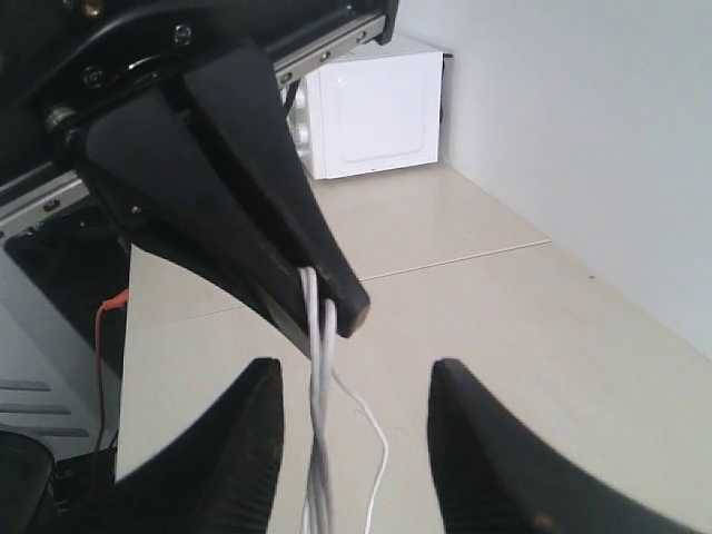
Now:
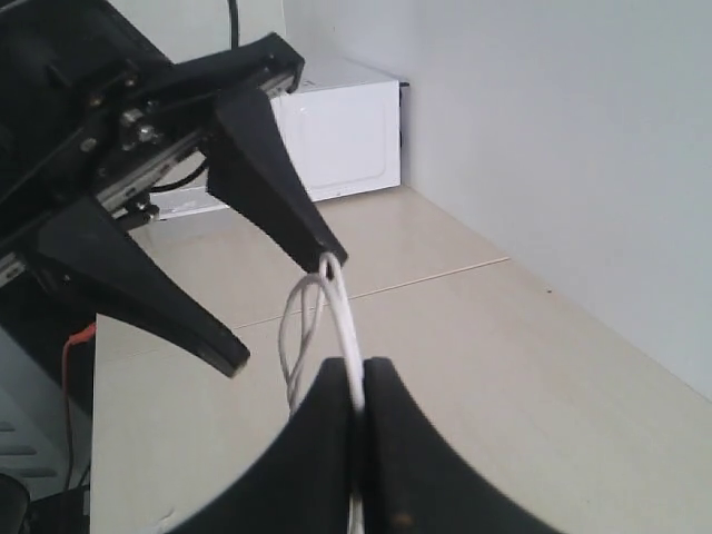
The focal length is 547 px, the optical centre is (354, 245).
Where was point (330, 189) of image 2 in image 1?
[365, 164]
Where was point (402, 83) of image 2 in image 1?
[445, 55]
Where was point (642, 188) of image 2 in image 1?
[702, 170]
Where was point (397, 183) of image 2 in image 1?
[435, 159]
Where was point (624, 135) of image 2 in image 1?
[686, 112]
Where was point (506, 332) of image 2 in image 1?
[545, 317]
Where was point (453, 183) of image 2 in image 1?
[494, 160]
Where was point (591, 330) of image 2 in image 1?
[636, 320]
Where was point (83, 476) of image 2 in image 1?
[114, 438]
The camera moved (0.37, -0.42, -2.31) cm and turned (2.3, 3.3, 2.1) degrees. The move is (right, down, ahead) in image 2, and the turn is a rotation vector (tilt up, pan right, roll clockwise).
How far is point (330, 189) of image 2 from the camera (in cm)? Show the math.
In image 1: (365, 164)
Lens distortion: small
Without the rotation = (365, 164) rotated by (-2.3, -3.3, -2.1) degrees = (331, 187)
Disparity in y = 187 - 189 = -2 px, too small to triangulate
Estimated depth ≈ 120.7 cm
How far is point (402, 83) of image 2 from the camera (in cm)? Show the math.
In image 1: (445, 55)
Lens distortion: small
Without the rotation = (445, 55) rotated by (-2.3, -3.3, -2.1) degrees = (405, 78)
Disparity in y = 78 - 83 = -5 px, too small to triangulate
Estimated depth ≈ 117.6 cm
